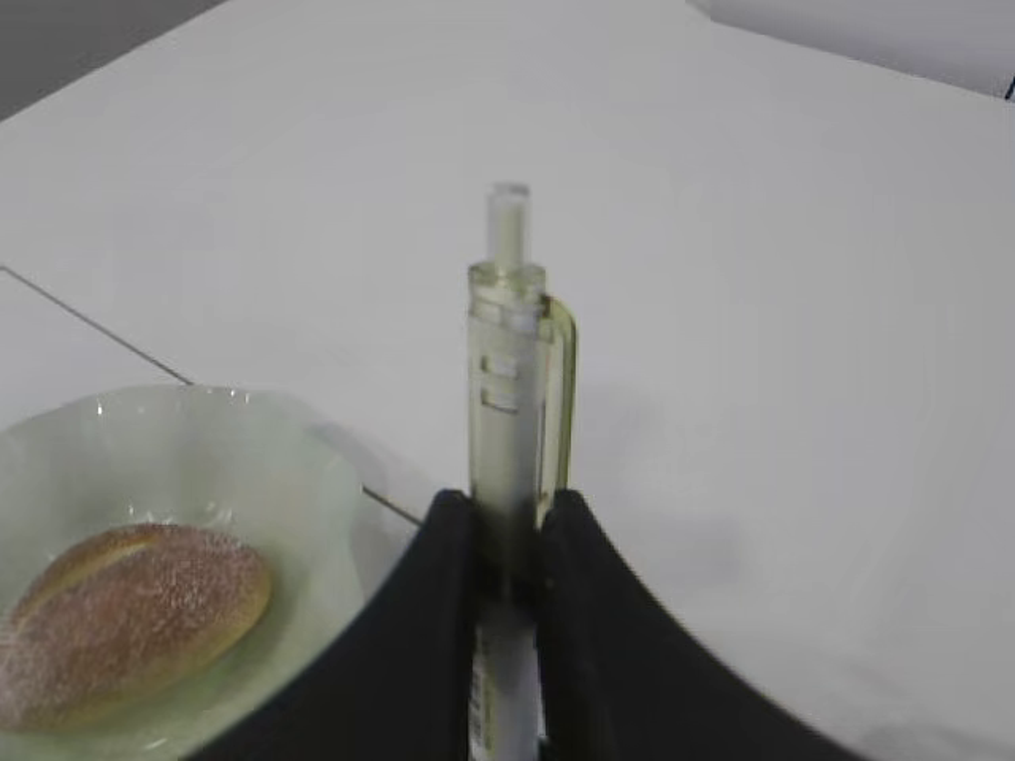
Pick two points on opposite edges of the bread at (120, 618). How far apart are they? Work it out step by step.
Actual size: about 6.8 cm
Edge pixels: (86, 542), (154, 692)
Size in the image = sqrt((154 - 86)^2 + (692 - 542)^2) = 165 px
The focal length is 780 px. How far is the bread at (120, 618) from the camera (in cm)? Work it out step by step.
Distance = focal length * actual size / size in the image = 780 * 6.8 / 165 = 32.1 cm
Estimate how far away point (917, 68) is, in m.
0.691
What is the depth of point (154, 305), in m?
0.515
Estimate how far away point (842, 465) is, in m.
0.420
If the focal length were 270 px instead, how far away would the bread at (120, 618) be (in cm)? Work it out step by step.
Distance = focal length * actual size / size in the image = 270 * 6.8 / 165 = 11.1 cm
